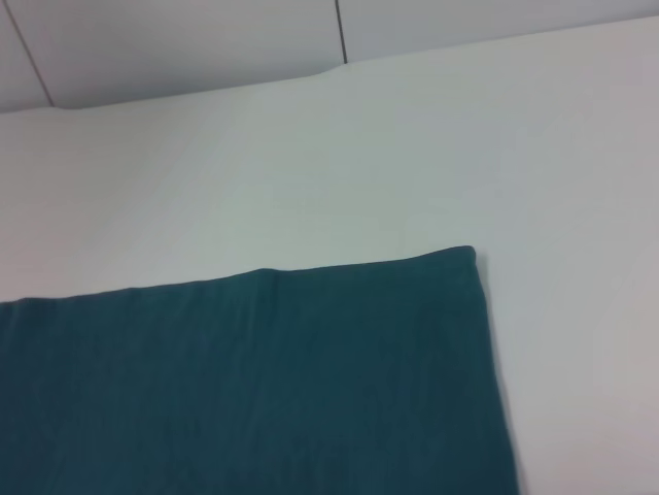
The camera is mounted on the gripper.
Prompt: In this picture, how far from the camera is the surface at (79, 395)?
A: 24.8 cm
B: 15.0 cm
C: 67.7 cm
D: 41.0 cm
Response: D

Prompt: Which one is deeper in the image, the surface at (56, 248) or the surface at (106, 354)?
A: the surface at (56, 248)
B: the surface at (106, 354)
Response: A

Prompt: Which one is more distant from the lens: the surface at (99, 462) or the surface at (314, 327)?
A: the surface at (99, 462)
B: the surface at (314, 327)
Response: B

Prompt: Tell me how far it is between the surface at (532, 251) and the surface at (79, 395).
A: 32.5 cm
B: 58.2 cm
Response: A

